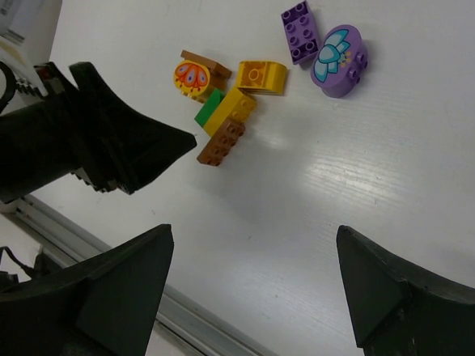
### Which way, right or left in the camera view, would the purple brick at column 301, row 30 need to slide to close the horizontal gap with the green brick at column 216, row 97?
left

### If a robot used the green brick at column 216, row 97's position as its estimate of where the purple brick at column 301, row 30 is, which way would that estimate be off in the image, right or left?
left

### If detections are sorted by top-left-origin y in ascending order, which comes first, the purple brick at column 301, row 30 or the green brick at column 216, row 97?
the purple brick

